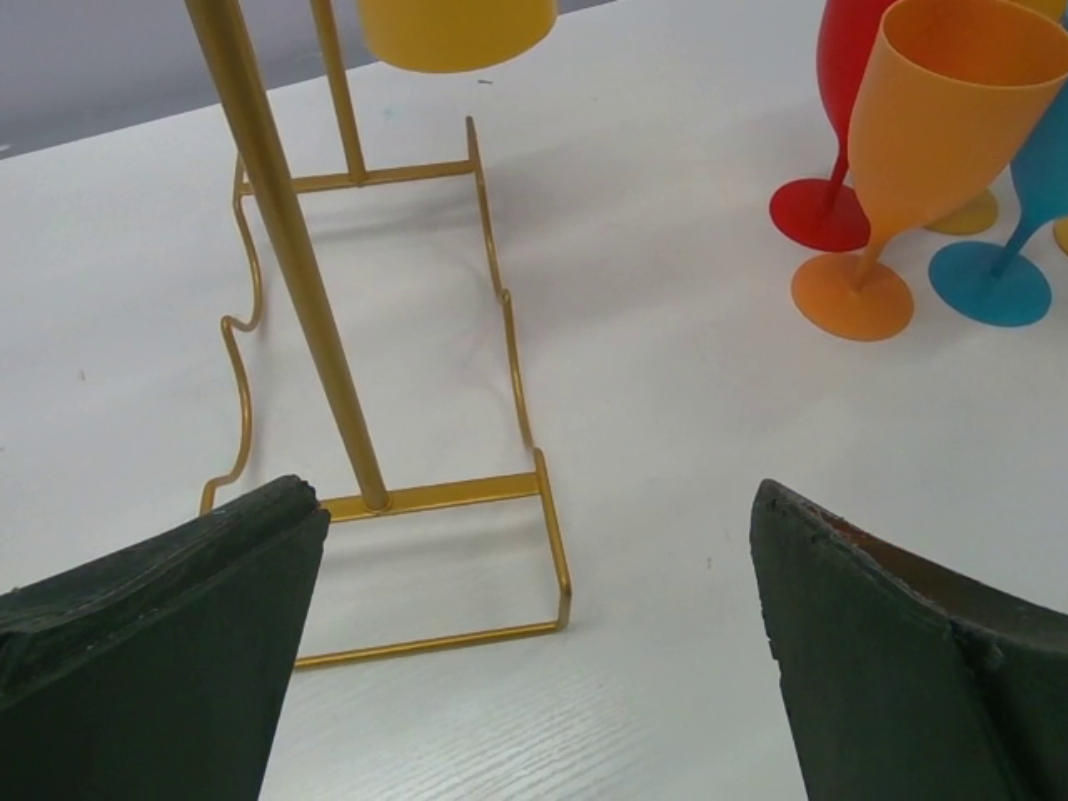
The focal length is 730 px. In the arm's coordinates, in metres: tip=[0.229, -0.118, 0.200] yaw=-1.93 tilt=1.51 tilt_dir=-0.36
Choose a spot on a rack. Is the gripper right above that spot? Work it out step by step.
Rack: pixel (289, 234)
Where the gripper would land: (547, 717)
Offset right in the picture ≈ -0.067 m
Offset up in the picture ≈ 0.074 m
Picture right, in the arm's axes = (cos(yaw), sin(yaw)) = (cos(-1.93), sin(-1.93)) = (-0.352, -0.936)
Picture up, in the arm's axes = (-sin(yaw), cos(yaw)) = (0.936, -0.352)
Move = offset right × picture right + offset up × picture up = -0.067 × (-0.352, -0.936) + 0.074 × (0.936, -0.352) = (0.093, 0.037) m
Goal = tip + move = (0.229, -0.118) + (0.093, 0.037) = (0.322, -0.081) m
Length of the move = √(0.093² + 0.037²) = 0.100 m
Lined up (within 0.02 m)? 0.100 ≥ 0.02, so no
